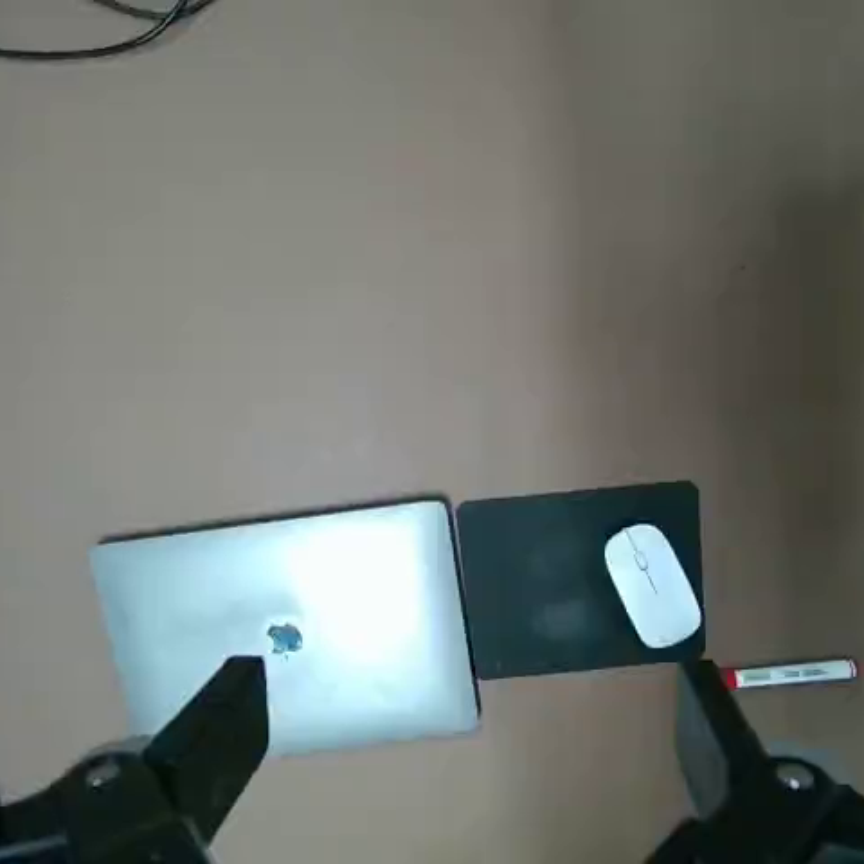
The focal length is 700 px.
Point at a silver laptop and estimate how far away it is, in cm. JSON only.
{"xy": [350, 602], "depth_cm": 59.9}
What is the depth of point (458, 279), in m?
0.571
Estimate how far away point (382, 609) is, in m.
0.601
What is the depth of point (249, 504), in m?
0.593
